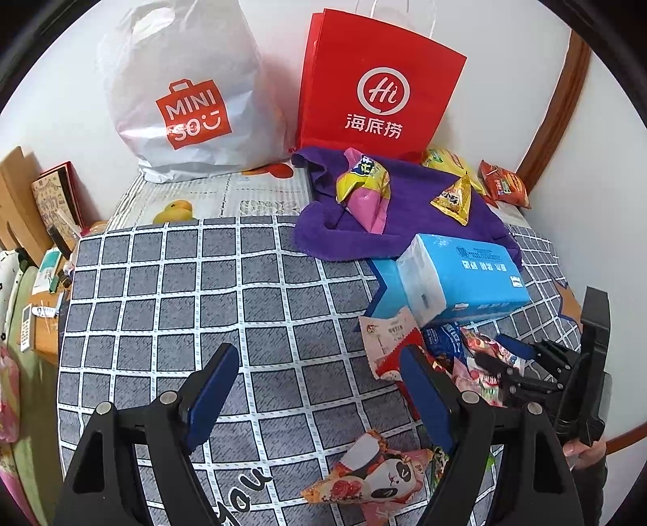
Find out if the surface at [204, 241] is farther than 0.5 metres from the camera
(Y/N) N
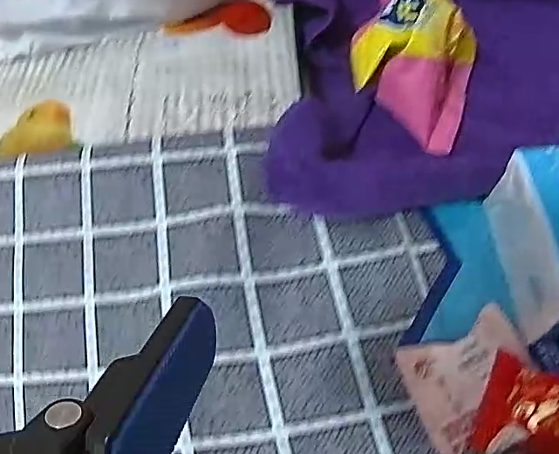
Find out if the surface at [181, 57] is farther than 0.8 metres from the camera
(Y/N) N
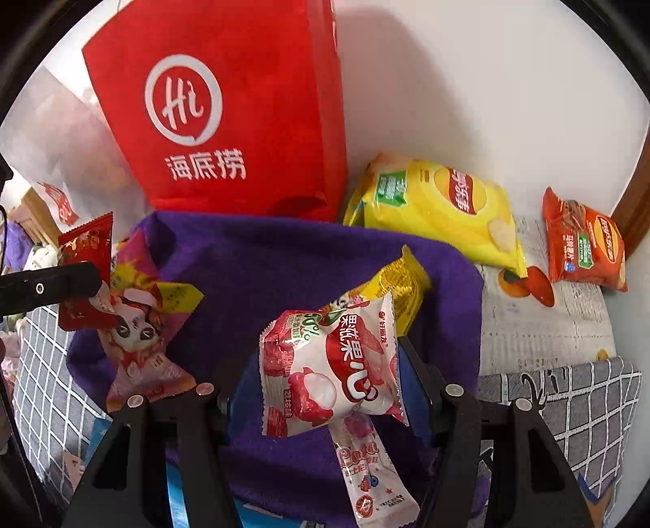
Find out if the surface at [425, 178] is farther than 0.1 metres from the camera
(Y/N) Y
